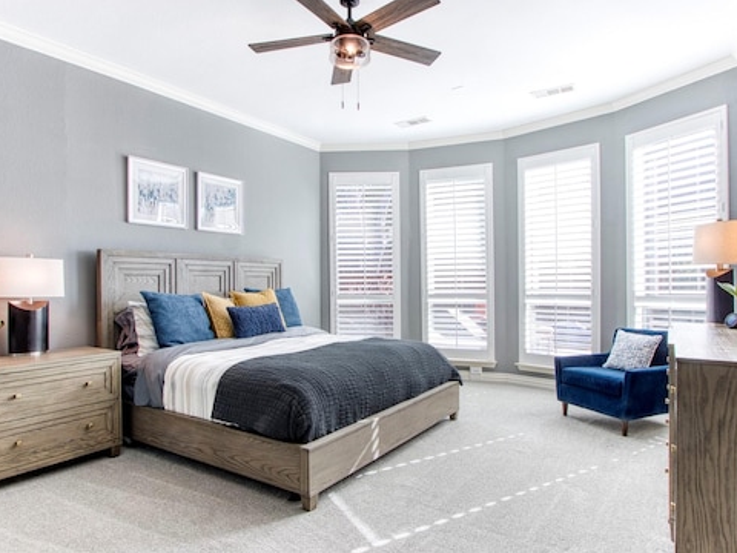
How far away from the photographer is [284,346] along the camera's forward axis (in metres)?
3.73

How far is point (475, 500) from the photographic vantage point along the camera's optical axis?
2.58 meters

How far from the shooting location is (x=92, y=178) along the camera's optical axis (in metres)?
3.88

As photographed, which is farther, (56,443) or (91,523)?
(56,443)

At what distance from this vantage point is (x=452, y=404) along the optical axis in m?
4.01

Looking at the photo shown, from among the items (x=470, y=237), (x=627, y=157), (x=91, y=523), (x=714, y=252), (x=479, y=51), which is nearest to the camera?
(x=91, y=523)

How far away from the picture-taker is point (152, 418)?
10.9 ft

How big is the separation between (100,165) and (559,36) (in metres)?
3.59

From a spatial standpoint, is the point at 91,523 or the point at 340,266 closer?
the point at 91,523

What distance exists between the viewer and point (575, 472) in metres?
2.93

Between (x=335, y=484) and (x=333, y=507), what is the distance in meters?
0.28

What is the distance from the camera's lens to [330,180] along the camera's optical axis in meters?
6.19

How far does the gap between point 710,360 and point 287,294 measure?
394 cm

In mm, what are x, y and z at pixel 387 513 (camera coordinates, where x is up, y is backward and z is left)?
(-1220, -2446, -101)

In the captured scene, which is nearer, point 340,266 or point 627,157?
point 627,157

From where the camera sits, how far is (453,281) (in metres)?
5.80

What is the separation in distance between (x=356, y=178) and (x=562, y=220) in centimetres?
253

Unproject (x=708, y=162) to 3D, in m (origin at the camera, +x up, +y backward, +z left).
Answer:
(0.93, -3.86, -2.77)

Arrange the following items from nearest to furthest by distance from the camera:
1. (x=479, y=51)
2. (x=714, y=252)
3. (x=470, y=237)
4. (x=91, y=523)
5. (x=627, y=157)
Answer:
(x=91, y=523) < (x=714, y=252) < (x=479, y=51) < (x=627, y=157) < (x=470, y=237)

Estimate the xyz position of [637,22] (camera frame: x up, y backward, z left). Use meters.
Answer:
(1.68, -3.20, -1.79)

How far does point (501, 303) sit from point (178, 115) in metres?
3.88

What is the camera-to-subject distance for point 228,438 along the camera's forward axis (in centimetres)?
284

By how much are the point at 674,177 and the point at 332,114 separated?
10.8 feet
